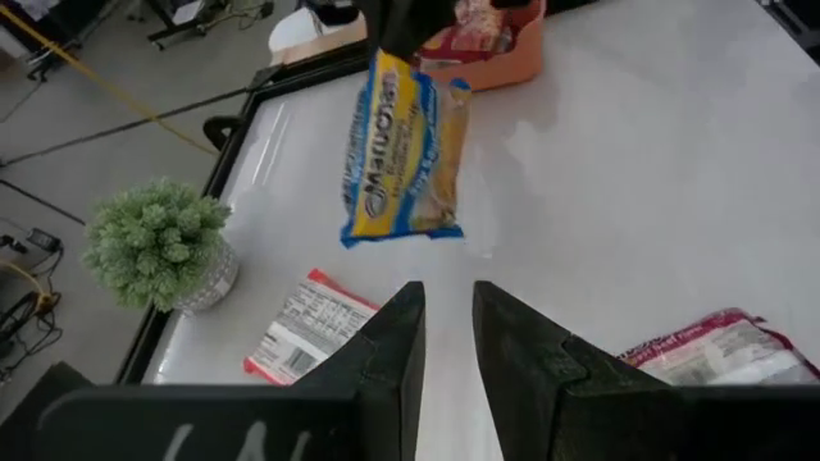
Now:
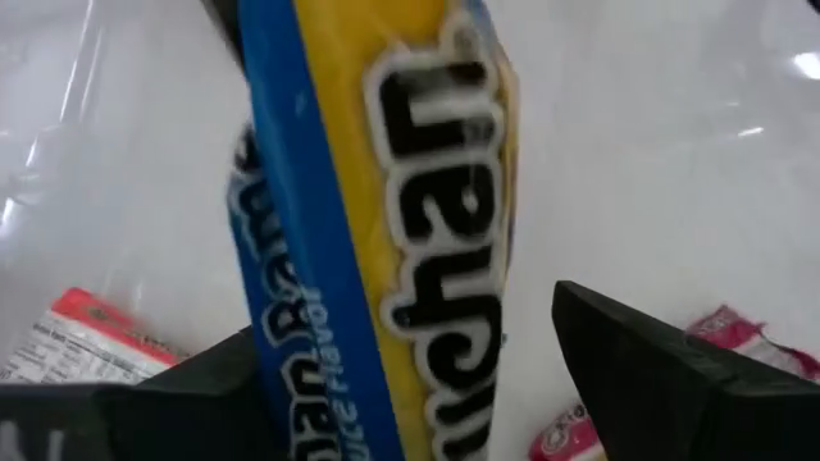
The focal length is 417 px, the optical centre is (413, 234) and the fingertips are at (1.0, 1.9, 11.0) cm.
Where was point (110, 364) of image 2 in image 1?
[339, 305]
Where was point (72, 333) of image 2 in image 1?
[318, 289]
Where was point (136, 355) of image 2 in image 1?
[350, 300]
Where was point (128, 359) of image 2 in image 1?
[347, 303]
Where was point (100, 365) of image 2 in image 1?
[334, 306]
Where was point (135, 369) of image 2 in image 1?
[351, 309]
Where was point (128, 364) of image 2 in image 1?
[348, 306]
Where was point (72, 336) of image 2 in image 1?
[318, 290]
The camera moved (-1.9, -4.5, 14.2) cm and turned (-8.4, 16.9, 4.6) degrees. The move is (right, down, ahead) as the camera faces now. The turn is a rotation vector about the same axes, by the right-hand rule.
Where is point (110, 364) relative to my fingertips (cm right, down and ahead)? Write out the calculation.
In image 1: (339, 305)
Lens distortion: small
Corrected for the turn = (339, 305) rotated by (8.4, -16.9, -4.6) degrees = (207, 258)
Disparity in y = 258 - 364 = -106 px
Pixels from centre = 258 - 234 = 24 px
Depth = (focal length * move down - pixels from centre * move ahead) / disparity = (417 * (-4.5) - 24 * 14.2) / (-106) = (-1876.5 - 340.8) / (-106) = -2217.3 / (-106) = 20.9 cm
Right of the camera ≈ -15.4 cm
Down from the camera ≈ 6.6 cm
From the fingertips = (right, down, depth) - fingertips = (-15.4, 6.6, 20.9) - (1.0, 1.9, 11.0) = (-16.4, 4.7, 9.9) cm
Would the fingertips close on that exact spot? no
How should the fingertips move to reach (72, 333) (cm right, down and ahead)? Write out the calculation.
In image 1: (318, 289)
Lens distortion: small
Corrected for the turn = (318, 289) rotated by (8.4, -16.9, -4.6) degrees = (180, 244)
Disparity in x = 180 - 72 = 108 px
Pixels from centre = 180 - 413 = -233 px
Depth = (focal length * move right - pixels from centre * move ahead) / disparity = (417 * (-1.9) - (-233) * 14.2) / 108 = (-792.3 - (-3308.6)) / 108 = 2516.3 / 108 = 23.3 cm
Right of the camera ≈ -19.4 cm
Down from the camera ≈ 5.7 cm
From the fingertips = (right, down, depth) - fingertips = (-19.4, 5.7, 23.3) - (1.0, 1.9, 11.0) = (-20.4, 3.8, 12.3) cm
Would the fingertips close on that exact spot? no
